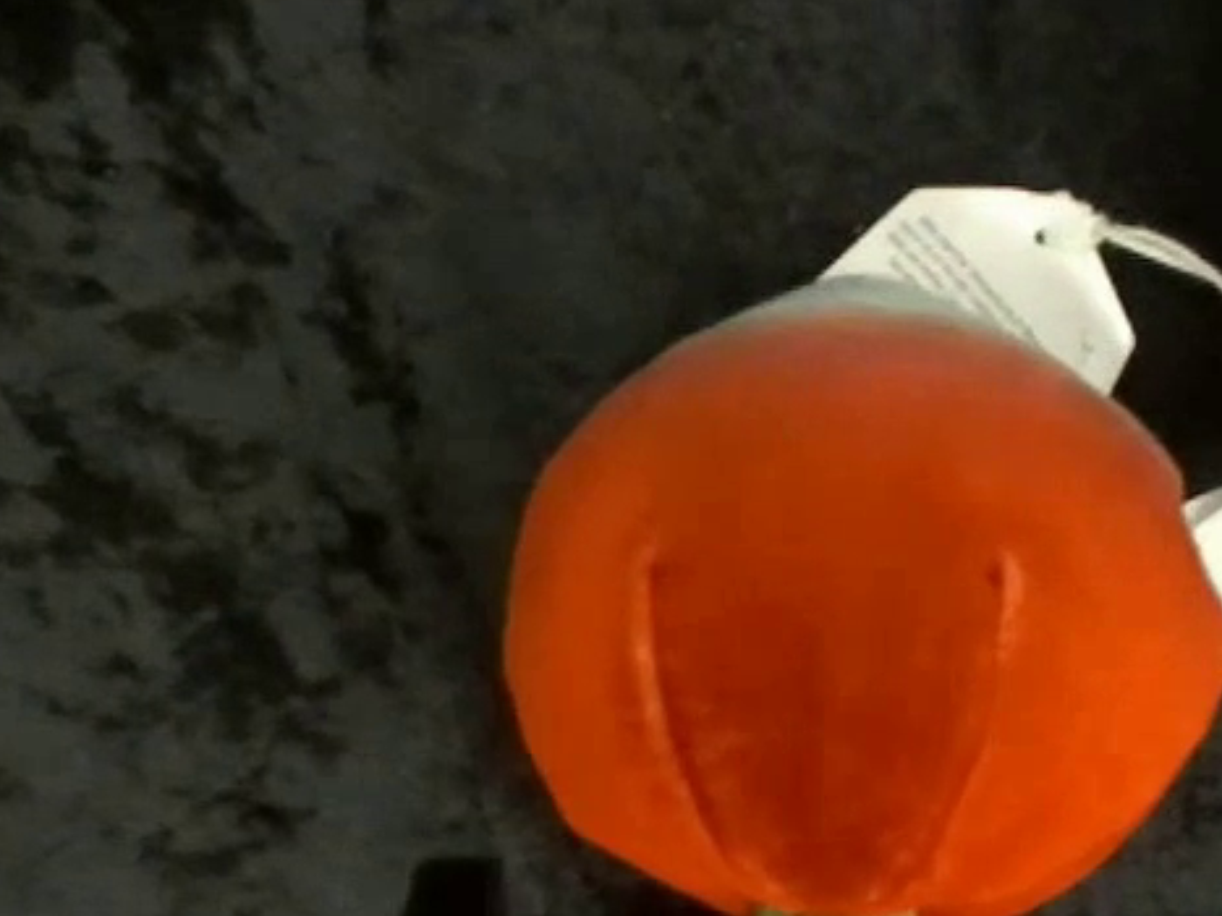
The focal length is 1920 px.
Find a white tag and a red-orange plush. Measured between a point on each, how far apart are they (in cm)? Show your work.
White tag: pixel (987, 247), depth ≈ 24.5 cm
Red-orange plush: pixel (872, 645), depth ≈ 20.0 cm
Offset in the image plane ≈ 5.5 cm
Depth offset = 24.5 − 20.0 = 4.5 cm
Distance = √(offset in the image plane² + depth offset²) = √(5.5² + 4.5²) = 7.1 cm
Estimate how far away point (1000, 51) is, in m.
0.238
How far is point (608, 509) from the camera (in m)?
0.213
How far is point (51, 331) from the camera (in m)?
0.258
